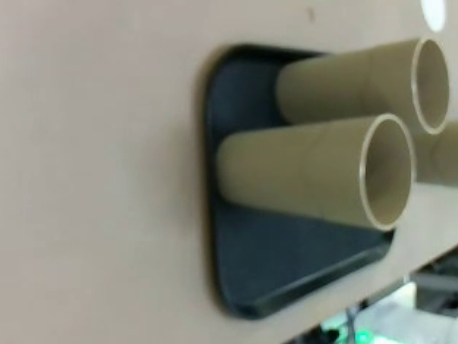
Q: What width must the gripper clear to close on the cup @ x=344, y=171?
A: approx. 7 centimetres
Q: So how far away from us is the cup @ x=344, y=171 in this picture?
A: approx. 37 centimetres
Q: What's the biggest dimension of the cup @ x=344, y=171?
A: approx. 17 centimetres
